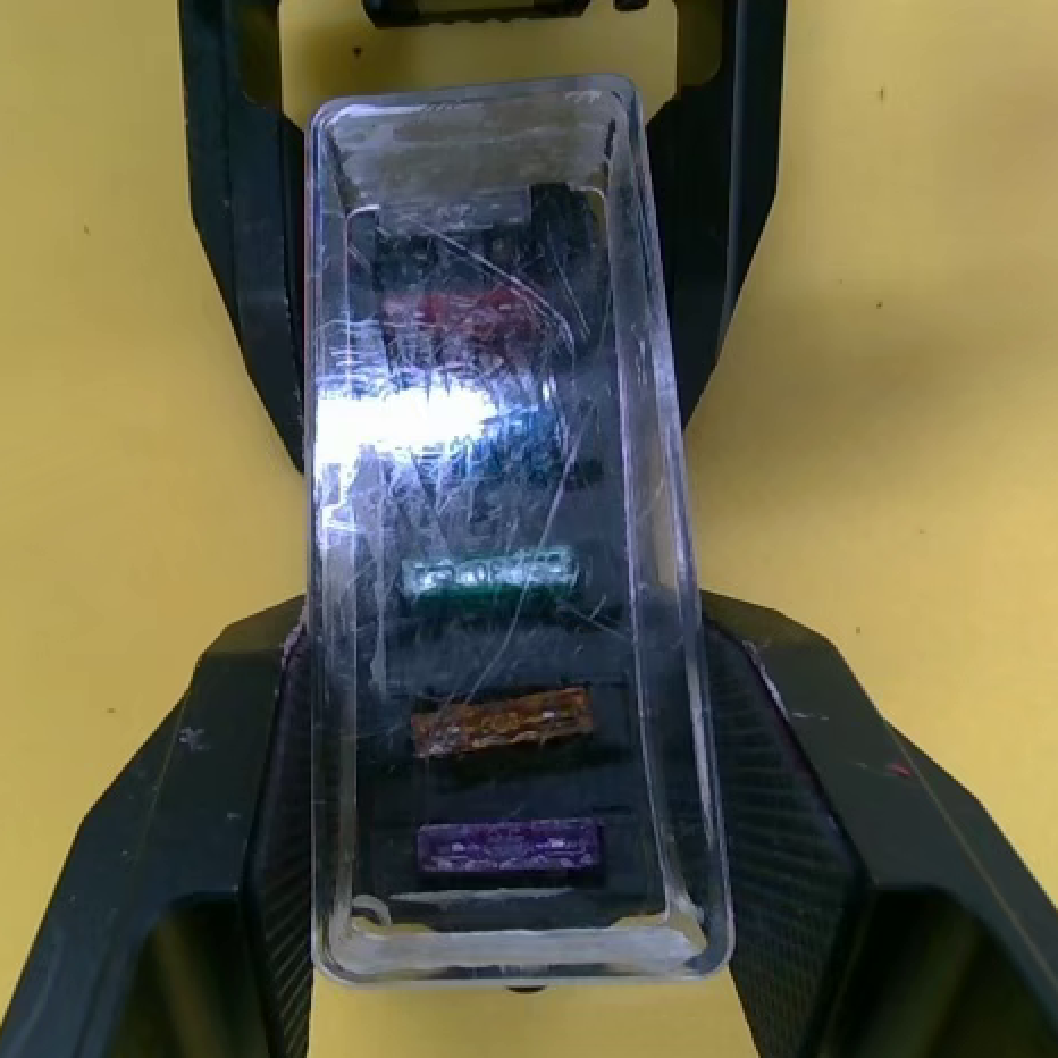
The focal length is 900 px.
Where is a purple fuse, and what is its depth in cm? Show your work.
Pixel: (559, 845)
Endpoints: (418, 850), (600, 845)
Size in the image = sqrt((600 - 418)**2 + (850 - 845)**2) = 182 px
True size ~ 1.7 cm
Depth = focal length * true size / size in the image = 900 * 1.7 / 182 = 8.4 cm
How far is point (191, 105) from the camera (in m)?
0.110
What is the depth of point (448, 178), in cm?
9.9
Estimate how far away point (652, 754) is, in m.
0.083
